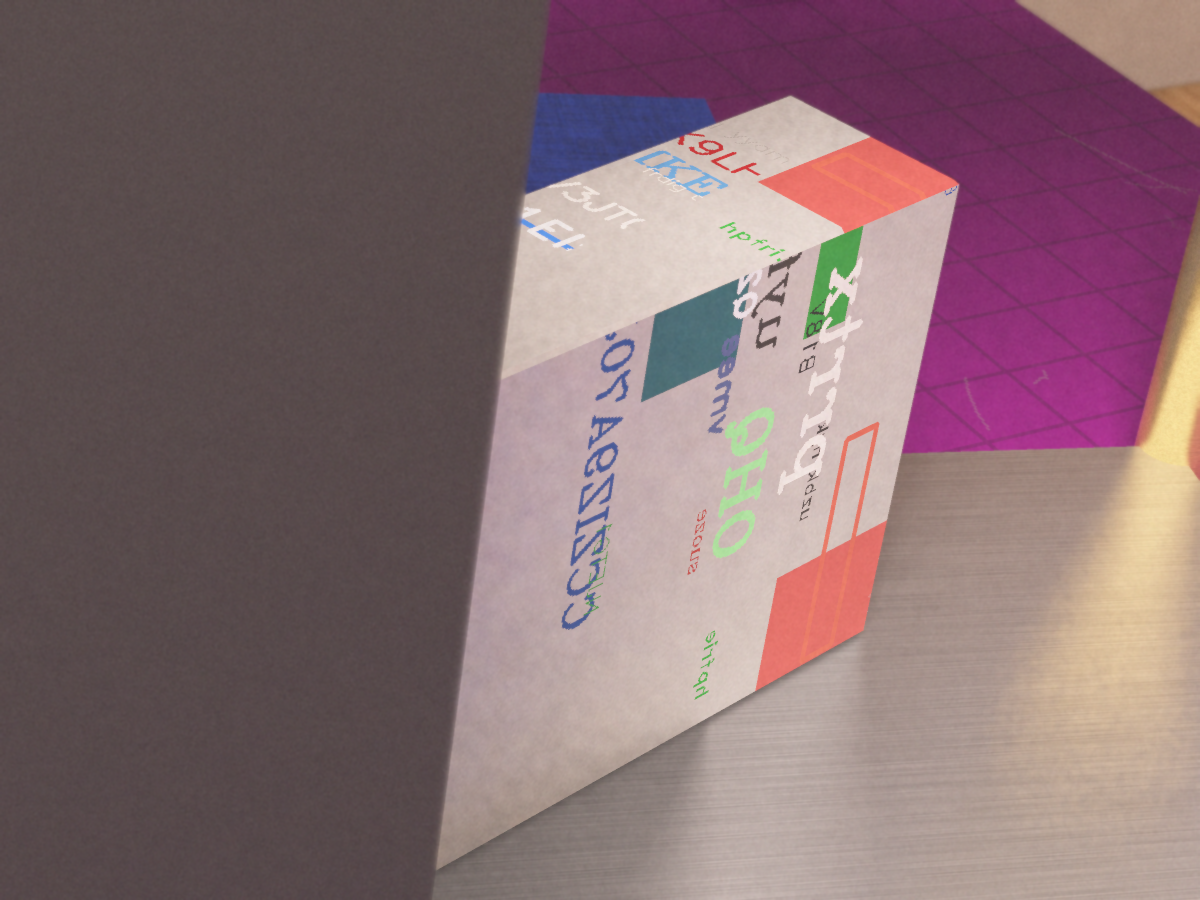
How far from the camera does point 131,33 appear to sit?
0.227m

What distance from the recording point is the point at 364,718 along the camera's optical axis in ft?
0.911

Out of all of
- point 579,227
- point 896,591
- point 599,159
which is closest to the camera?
point 579,227

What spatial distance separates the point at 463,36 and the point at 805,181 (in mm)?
287

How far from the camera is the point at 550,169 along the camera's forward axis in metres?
0.764

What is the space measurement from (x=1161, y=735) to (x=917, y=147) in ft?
0.874

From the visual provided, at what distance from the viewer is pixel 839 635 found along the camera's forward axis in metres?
0.579

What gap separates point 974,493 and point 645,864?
14.3 centimetres

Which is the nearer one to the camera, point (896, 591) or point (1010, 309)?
point (896, 591)

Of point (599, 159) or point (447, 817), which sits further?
point (599, 159)

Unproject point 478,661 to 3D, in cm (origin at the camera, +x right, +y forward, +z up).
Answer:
(-1.9, 49.2, -3.3)

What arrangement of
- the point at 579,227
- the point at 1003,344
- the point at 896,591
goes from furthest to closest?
the point at 1003,344, the point at 896,591, the point at 579,227

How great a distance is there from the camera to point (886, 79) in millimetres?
835

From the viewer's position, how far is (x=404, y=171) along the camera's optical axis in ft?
0.812

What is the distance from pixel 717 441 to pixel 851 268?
3.7cm

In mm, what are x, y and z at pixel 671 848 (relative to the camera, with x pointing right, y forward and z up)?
(12, 525, -66)

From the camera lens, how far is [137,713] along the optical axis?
26.2 cm

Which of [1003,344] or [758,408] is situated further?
[1003,344]

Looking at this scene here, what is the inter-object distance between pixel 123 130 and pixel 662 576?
0.298m

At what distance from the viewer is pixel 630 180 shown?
519 millimetres

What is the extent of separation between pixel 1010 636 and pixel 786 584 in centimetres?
5.8

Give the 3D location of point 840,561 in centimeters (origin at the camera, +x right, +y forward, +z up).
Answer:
(4.3, 56.6, -2.0)

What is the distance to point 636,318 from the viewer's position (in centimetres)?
48.1
